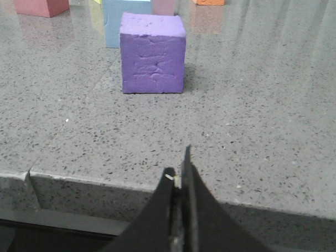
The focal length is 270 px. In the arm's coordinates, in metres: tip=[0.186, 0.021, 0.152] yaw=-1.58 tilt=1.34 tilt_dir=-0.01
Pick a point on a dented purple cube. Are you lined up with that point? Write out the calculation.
Dented purple cube: at (154, 54)
Where the gripper would land if lowered vertically: (182, 187)
Offset right in the picture: about -0.022 m
Offset up in the picture: about 0.153 m
Picture right, in the arm's axes = (cos(yaw), sin(yaw)) = (cos(-1.58), sin(-1.58)) = (-0.009, -1.000)
Picture up, in the arm's axes = (-sin(yaw), cos(yaw)) = (1.000, -0.009)
Move = offset right * picture right + offset up * picture up = -0.022 * (-0.009, -1.000) + 0.153 * (1.000, -0.009) = (0.153, 0.021) m
New position = tip + move = (0.186, 0.021) + (0.153, 0.021) = (0.339, 0.042) m
Length of the move = sqrt(0.153^2 + 0.021^2) = 0.154 m
Lined up (within 0.02 m)? 0.154 >= 0.02, so no
